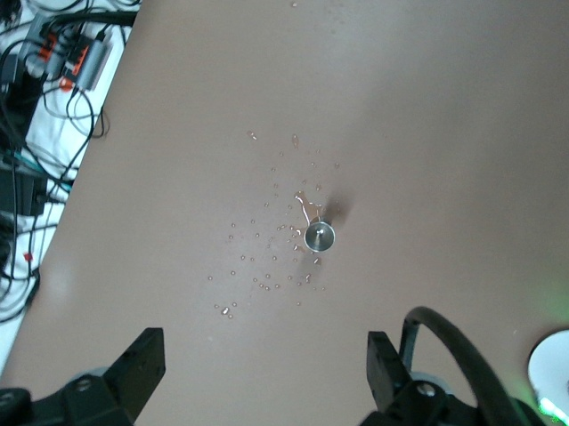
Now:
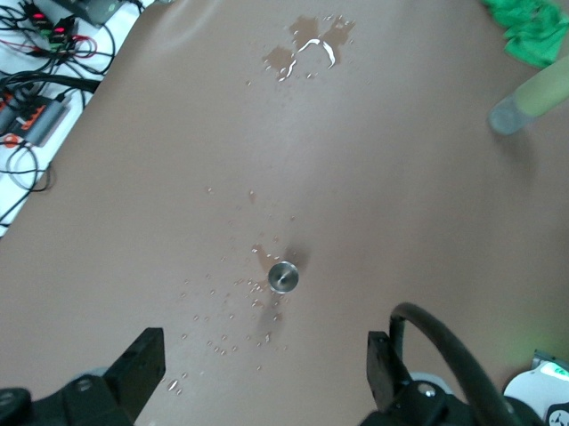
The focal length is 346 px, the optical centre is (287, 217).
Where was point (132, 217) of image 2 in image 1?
[180, 162]
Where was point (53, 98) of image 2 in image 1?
[95, 37]
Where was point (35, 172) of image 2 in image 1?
[91, 116]
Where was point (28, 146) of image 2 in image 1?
[81, 90]
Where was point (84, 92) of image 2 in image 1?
[122, 27]
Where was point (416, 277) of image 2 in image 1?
[464, 232]
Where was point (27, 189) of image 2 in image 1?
[86, 135]
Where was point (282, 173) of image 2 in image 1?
[328, 116]
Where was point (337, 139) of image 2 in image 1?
[394, 73]
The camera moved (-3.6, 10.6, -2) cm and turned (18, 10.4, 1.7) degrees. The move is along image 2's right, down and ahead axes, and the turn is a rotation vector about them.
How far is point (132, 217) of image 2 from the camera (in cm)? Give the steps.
In image 1: (180, 162)
Lens distortion: small
Without the rotation = (180, 162) rotated by (-18, -10.4, -1.7) degrees = (106, 276)
Disparity in y = 276 − 217 = 59 px
Pixels from centre = 276 − 217 = 59 px
Depth = (focal length × move down − pixels from centre × move ahead) / disparity = (346 × 10.6 − 59 × (-2)) / 59 = (3667.6 − (-118)) / 59 = 3785.6 / 59 = 64.2 cm
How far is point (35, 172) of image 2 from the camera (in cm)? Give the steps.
In image 1: (91, 116)
Lens distortion: small
Without the rotation = (91, 116) rotated by (-18, -10.4, -1.7) degrees = (6, 229)
Disparity in y = 229 − 172 = 57 px
Pixels from centre = 229 − 217 = 12 px
Depth = (focal length × move down − pixels from centre × move ahead) / disparity = (346 × 10.6 − 12 × (-2)) / 57 = (3667.6 − (-24)) / 57 = 3691.6 / 57 = 64.8 cm
